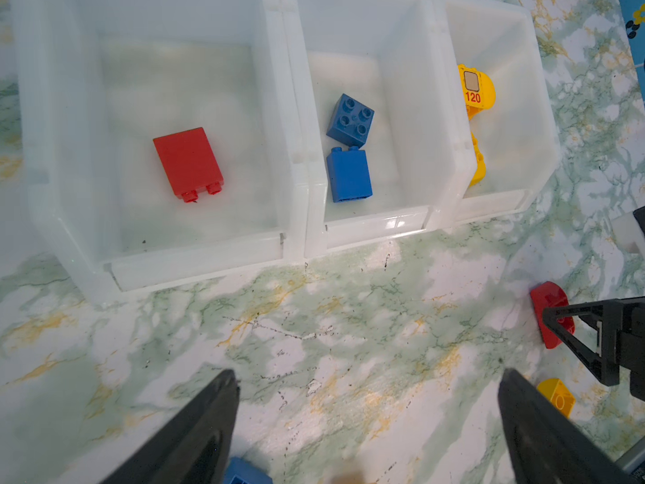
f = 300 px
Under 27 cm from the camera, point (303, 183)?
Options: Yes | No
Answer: Yes
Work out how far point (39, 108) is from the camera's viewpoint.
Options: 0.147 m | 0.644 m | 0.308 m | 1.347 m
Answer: 0.147 m
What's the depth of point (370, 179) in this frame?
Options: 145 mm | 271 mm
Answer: 271 mm
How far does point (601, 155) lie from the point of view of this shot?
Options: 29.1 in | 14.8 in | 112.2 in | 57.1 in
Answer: 14.8 in
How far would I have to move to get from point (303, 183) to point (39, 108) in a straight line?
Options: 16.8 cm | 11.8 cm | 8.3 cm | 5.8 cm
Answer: 11.8 cm
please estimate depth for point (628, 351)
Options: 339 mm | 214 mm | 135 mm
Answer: 214 mm
